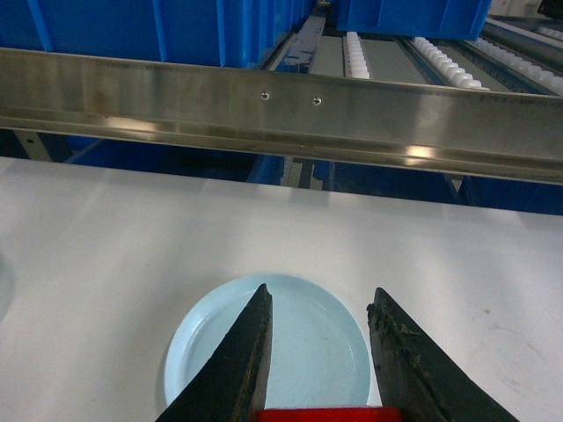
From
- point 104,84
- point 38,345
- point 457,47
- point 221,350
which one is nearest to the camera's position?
point 221,350

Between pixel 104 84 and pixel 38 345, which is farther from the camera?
pixel 104 84

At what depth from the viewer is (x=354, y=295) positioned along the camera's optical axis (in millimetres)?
385

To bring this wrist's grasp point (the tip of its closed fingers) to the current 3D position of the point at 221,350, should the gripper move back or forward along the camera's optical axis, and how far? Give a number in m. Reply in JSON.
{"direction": "back", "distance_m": 0.029}

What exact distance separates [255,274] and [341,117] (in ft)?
0.649

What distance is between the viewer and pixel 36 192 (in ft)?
1.589

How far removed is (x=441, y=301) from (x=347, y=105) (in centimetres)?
24.1

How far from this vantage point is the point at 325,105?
1.257 ft

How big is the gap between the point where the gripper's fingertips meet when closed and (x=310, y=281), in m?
0.273

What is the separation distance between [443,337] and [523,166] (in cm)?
22.6

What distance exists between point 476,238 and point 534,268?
7.3 centimetres

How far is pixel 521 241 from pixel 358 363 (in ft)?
0.973

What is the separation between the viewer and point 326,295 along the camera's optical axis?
363mm

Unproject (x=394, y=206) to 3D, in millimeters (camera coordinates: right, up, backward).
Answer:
(150, 16, -493)

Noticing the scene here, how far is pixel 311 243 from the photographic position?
438 mm

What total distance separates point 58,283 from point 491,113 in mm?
503

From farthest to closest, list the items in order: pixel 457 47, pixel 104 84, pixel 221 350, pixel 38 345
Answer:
pixel 457 47 → pixel 104 84 → pixel 38 345 → pixel 221 350

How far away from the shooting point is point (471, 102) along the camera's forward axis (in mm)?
363

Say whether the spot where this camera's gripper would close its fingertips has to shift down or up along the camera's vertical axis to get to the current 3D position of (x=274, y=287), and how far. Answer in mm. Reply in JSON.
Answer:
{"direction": "down", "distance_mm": 52}

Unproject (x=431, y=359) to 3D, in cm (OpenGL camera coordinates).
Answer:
(2.9, -2.9, -7.0)

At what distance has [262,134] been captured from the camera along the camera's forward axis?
41.7 cm

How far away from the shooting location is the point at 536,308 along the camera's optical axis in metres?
0.387

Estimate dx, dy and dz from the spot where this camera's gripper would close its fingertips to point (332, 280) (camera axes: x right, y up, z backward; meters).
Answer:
(0.041, -0.049, -0.297)

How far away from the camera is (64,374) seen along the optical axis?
0.314 m

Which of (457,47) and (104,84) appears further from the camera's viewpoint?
(457,47)

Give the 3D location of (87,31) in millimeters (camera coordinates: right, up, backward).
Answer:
(-214, 199, -370)

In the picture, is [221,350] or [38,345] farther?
[38,345]
